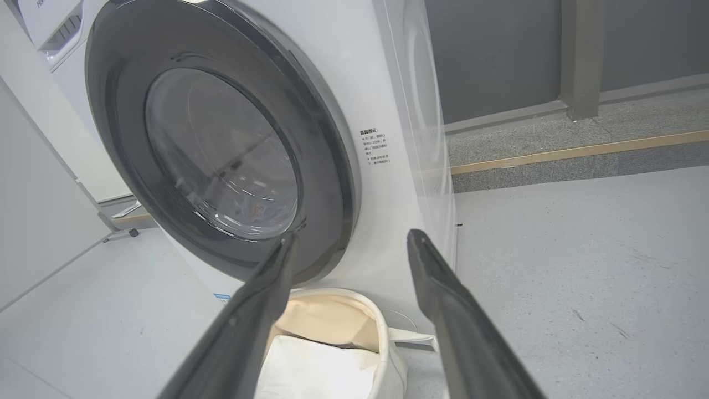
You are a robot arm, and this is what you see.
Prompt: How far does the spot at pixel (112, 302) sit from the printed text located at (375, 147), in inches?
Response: Roughly 58.7 in in a straight line.

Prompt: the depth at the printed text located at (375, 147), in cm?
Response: Depth: 35.1 cm.

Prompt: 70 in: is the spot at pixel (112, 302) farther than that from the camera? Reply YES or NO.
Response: NO

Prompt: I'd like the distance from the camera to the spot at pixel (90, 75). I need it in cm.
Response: Looks like 40.8 cm.

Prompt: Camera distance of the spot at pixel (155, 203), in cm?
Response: Maybe 53.3 cm.

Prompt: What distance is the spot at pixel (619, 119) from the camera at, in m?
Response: Around 0.917 m.

